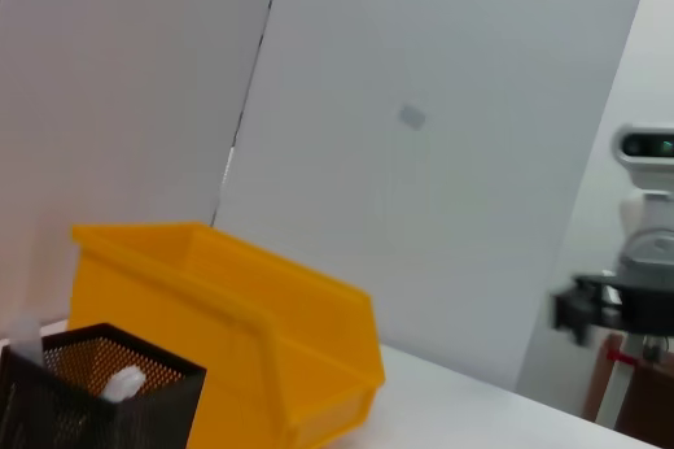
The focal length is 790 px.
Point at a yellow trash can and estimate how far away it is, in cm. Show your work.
Location: (314, 341)
Opposite edges: (74, 288), (367, 412)
Size in the image = √((367 - 74)² + (412 - 288)²) = 318 px
Actual size ≈ 23.6 cm
Distance from the camera = focal length · actual size / size in the image = 790 · 23.6 / 318 = 58.6 cm
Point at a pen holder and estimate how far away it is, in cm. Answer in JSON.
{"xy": [69, 447], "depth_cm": 36.8}
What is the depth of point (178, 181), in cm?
86.0
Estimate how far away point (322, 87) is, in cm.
93.6
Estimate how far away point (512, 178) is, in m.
0.898
